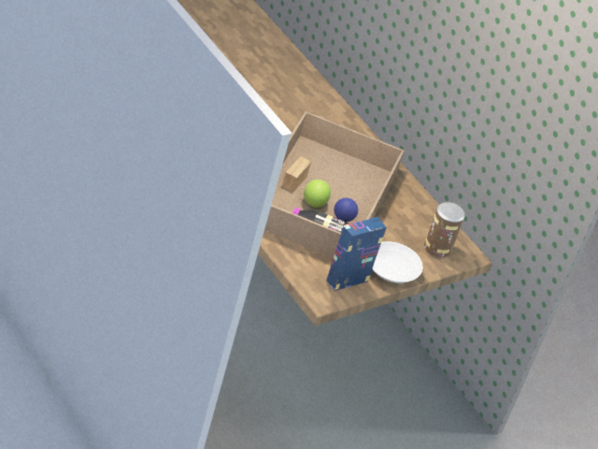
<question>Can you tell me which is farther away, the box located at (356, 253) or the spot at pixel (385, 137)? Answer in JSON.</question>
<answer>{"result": "spot at pixel (385, 137)"}</answer>
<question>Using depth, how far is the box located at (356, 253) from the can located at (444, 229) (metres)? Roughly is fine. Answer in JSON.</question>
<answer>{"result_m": 0.3}</answer>
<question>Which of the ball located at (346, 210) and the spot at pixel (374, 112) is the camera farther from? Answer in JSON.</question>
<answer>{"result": "spot at pixel (374, 112)"}</answer>
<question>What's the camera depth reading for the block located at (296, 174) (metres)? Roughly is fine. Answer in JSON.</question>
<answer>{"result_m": 4.0}</answer>
